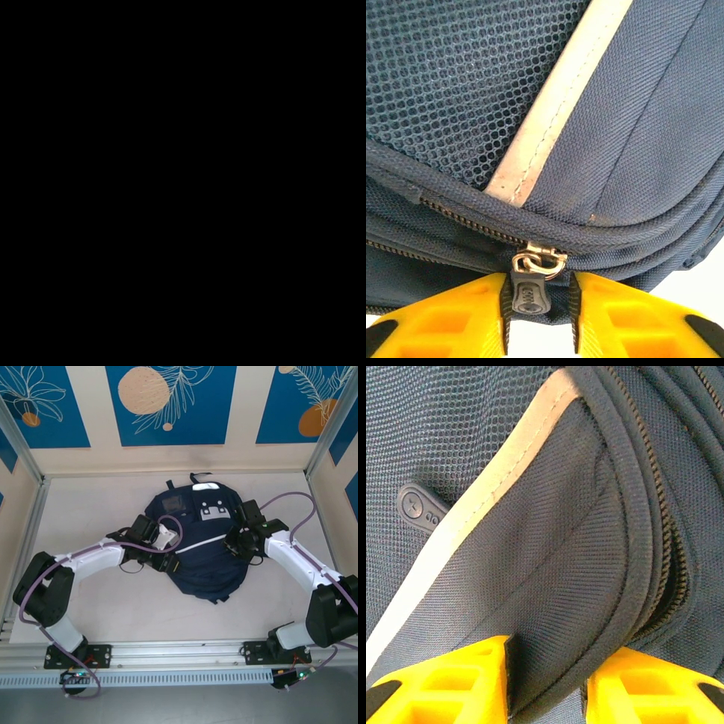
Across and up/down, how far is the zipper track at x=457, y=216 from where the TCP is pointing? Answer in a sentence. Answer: The alignment correction needed for the zipper track at x=457, y=216 in the tool frame is 2 cm to the left and 3 cm up.
